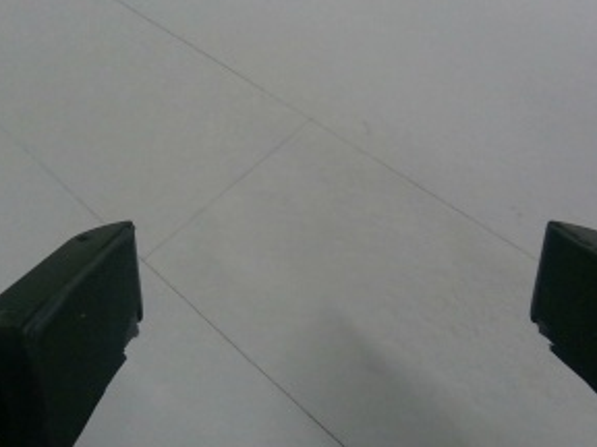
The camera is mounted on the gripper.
pixel [83, 408]-to-pixel [334, 27] depth gap: 159 mm
pixel [30, 71] depth estimate: 209 mm
pixel [343, 160] z distance from camera: 183 mm
real distance pixel [156, 228] to pixel [195, 334]: 44 mm
